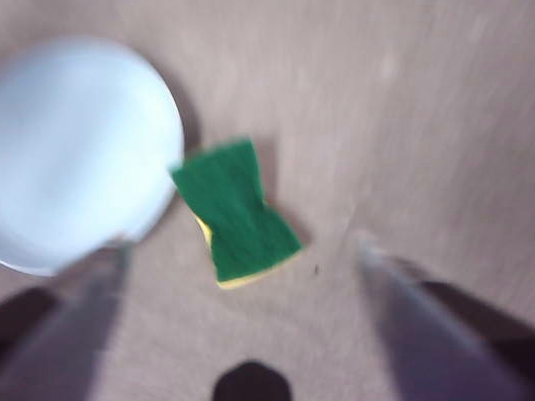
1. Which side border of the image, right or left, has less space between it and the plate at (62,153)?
Left
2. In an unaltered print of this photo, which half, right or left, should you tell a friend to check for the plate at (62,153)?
Left
